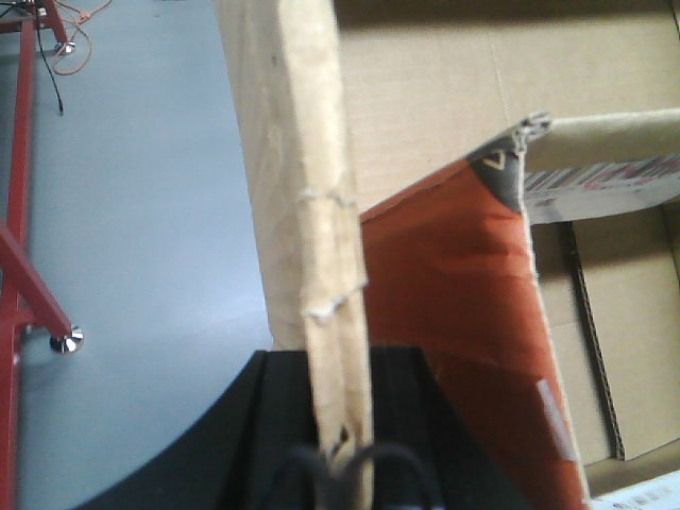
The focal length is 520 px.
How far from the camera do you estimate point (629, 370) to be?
0.308m

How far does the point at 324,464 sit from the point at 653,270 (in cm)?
31.5

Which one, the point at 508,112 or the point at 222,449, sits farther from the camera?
the point at 508,112

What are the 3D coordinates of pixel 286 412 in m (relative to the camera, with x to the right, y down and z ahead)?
(-0.007, 0.031, 0.091)

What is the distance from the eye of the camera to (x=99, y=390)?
1.032 m

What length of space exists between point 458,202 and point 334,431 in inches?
4.22

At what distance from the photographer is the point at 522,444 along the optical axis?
18.1cm

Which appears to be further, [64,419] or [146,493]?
[64,419]

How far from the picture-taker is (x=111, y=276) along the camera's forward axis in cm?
106.1

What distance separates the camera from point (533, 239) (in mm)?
314

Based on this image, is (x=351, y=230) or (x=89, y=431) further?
(x=89, y=431)

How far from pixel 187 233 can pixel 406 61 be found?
2.819 feet

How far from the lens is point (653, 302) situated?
321mm

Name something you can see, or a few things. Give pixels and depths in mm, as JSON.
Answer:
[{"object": "orange-red packet", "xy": [446, 288], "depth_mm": 197}]

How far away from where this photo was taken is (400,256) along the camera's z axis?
0.224m

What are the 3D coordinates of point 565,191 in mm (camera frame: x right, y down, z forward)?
(116, -20, 258)

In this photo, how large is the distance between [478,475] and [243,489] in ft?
0.111

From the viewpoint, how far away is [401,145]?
293mm
